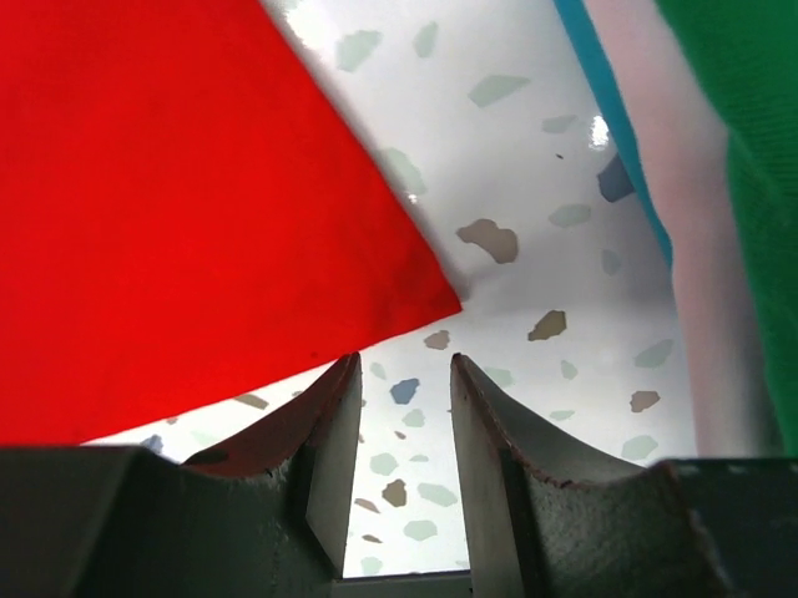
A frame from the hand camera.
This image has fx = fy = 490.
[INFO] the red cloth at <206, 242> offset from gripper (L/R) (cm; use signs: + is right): -7.0
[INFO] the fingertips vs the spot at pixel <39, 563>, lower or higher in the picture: higher
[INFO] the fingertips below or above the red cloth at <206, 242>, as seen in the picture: below
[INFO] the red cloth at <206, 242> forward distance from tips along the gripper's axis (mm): 45
